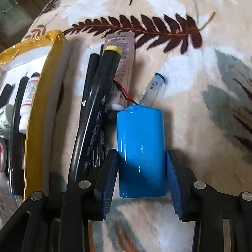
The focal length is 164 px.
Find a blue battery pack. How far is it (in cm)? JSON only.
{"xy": [141, 149], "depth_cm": 11.1}
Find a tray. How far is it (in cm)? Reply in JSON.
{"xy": [37, 112], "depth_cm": 13.4}
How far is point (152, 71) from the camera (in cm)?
15.4
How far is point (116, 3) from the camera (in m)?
0.208
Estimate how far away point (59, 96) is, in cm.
17.7
